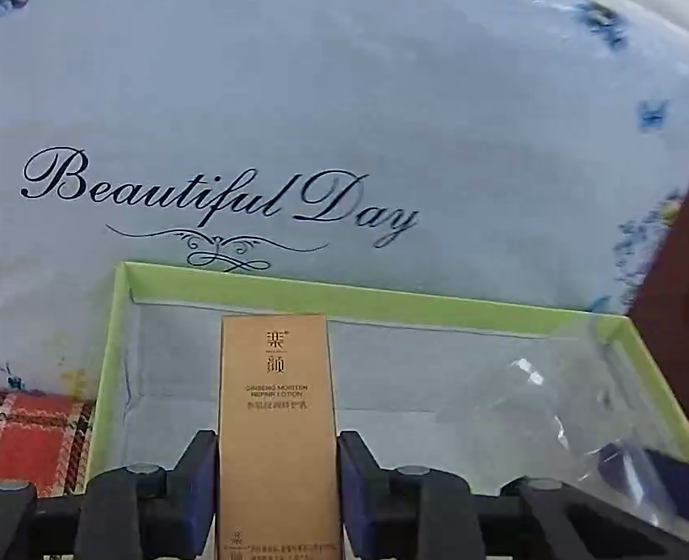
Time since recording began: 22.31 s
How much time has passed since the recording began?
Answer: 22.31 seconds have passed since the recording began.
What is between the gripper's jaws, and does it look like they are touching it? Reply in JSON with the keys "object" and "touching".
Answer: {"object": "tan lotion carton", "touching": true}
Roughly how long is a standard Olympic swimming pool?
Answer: A standard Olympic swimming pool is 50 metres long.
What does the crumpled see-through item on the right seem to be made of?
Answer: Clear thin plastic
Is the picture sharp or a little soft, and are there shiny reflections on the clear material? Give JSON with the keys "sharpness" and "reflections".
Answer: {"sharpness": "a little soft", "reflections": true}
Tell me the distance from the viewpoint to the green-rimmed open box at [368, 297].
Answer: 28.2 cm.
